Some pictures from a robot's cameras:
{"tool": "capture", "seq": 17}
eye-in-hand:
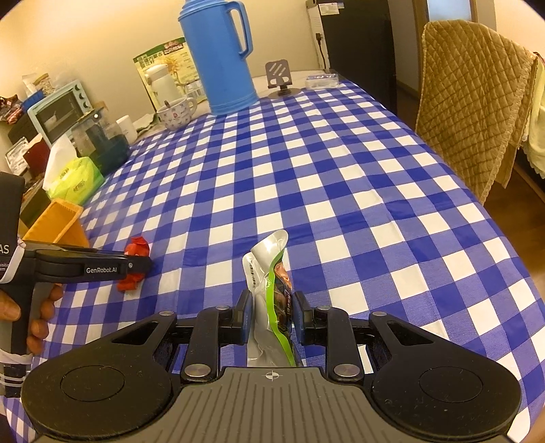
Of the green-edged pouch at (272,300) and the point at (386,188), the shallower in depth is the green-edged pouch at (272,300).
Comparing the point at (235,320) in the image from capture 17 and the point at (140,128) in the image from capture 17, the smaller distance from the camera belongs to the point at (235,320) in the image from capture 17.
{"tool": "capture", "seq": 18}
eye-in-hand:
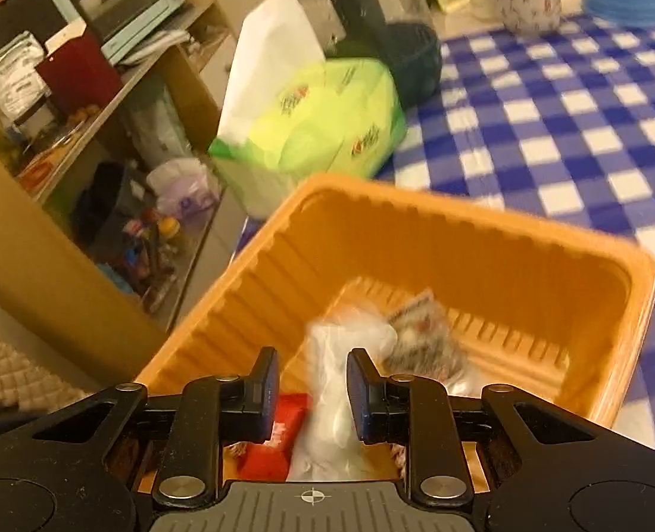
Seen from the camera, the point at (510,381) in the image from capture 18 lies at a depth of 216mm.
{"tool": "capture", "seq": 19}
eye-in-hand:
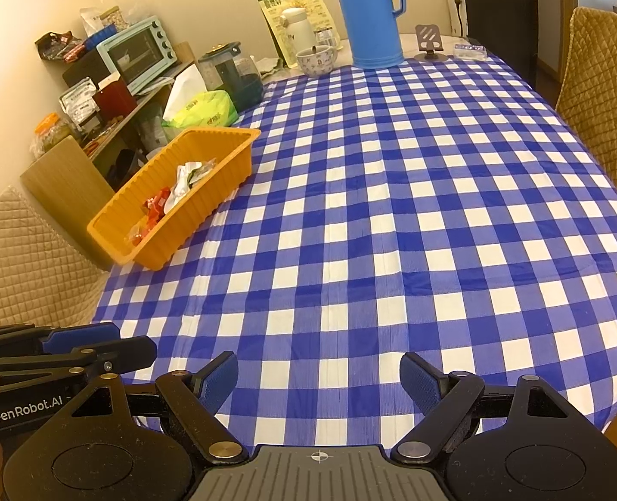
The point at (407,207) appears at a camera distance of 365mm.
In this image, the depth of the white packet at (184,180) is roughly 486mm.
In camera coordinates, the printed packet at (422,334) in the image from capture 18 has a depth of 226mm.
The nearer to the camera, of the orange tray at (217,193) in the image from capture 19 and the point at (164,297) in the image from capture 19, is the point at (164,297) in the image from capture 19.
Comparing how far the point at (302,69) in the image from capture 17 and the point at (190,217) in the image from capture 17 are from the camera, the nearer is the point at (190,217) in the image from capture 17.
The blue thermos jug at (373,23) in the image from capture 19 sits 598mm from the camera.
